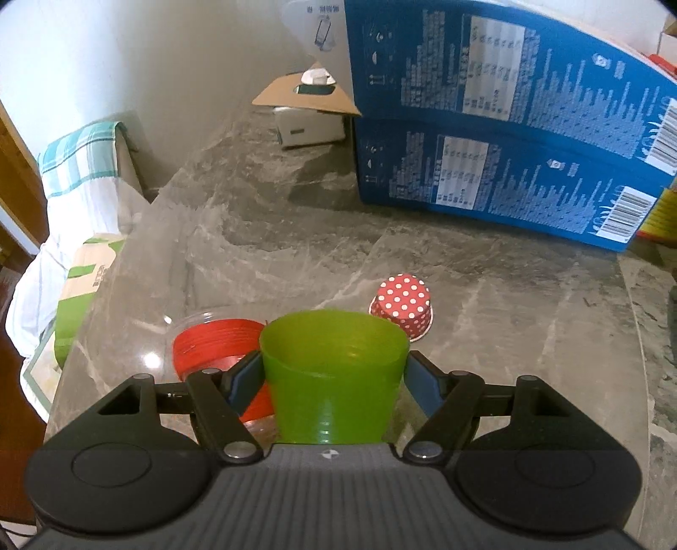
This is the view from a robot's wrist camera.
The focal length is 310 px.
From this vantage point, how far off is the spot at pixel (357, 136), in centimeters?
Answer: 24.5 cm
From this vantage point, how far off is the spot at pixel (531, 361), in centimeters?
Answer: 20.2 cm
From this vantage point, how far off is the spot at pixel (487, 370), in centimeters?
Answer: 20.5 cm
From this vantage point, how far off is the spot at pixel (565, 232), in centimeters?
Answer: 25.1 cm
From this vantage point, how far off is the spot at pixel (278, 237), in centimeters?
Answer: 30.1 cm
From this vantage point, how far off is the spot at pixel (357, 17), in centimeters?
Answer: 15.0 cm
